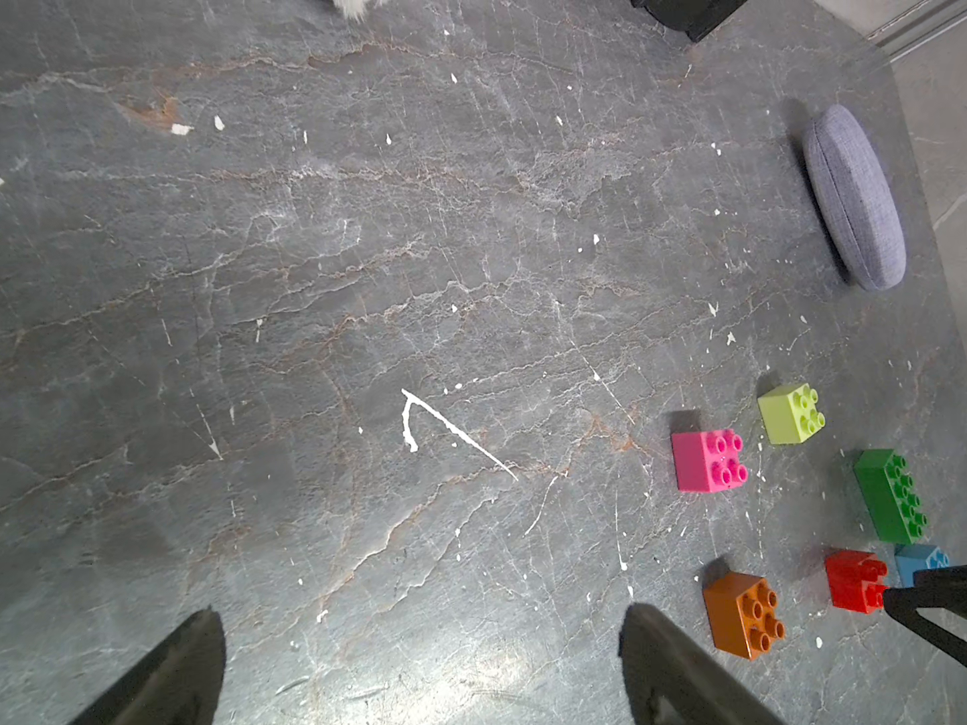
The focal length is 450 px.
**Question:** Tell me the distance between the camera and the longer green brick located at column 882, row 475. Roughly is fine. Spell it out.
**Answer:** three hundred fifty-six millimetres

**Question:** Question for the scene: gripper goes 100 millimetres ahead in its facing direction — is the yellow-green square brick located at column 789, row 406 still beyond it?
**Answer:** yep

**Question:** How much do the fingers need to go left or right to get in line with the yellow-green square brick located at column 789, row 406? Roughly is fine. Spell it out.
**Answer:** right two hundred forty-six millimetres

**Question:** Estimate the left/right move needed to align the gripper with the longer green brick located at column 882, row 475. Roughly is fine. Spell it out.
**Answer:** right three hundred sixty-four millimetres

